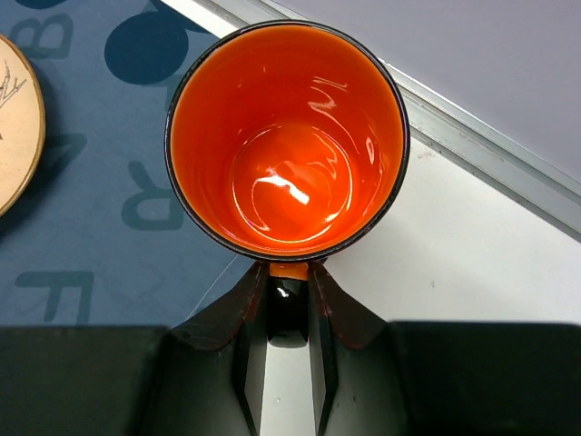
Operator: Along the viewing direction, how far away is the orange cup near (x=287, y=136)?
Options: 17 cm | 35 cm
Robot: 17 cm
Operator: what depth is the surface at (x=124, y=37) at
Options: 30 cm | 19 cm
Robot: 30 cm
Operator: distance from camera to the surface at (x=117, y=269)?
Options: 110 cm | 67 cm | 41 cm | 25 cm
Robot: 25 cm
Operator: Could you tell me how far apart the surface at (x=529, y=153) and the orange cup near (x=287, y=136) really are?
Options: 21 cm | 6 cm | 11 cm | 41 cm
Robot: 21 cm
Operator: For the log: distance between the surface at (x=117, y=269) and the surface at (x=389, y=395)?
Options: 233 cm | 53 cm | 25 cm | 111 cm
Robot: 25 cm
Operator: The surface at (x=389, y=395) — depth?
Options: 5 cm | 3 cm | 2 cm
Robot: 3 cm
